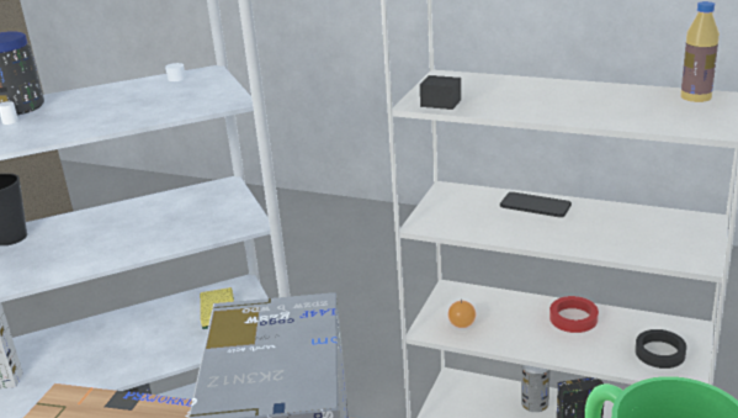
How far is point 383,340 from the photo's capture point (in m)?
2.28

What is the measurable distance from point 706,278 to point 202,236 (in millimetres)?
895

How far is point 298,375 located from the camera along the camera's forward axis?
0.42 m

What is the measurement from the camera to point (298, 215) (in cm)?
296.1

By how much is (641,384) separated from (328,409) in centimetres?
20.2

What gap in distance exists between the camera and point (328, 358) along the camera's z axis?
42.9 centimetres

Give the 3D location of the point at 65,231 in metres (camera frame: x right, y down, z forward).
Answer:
(-0.525, 0.038, 1.496)

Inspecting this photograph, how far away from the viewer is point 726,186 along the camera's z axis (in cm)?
249.4

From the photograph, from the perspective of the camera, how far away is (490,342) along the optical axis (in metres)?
1.78

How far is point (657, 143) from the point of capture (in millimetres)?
2518

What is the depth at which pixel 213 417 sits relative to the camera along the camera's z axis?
15.63 inches

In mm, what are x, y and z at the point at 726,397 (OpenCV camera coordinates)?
(206, 109, 473)

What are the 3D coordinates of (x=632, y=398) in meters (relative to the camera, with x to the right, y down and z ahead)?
(0.156, 0.112, 0.489)

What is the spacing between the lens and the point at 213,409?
0.40 metres
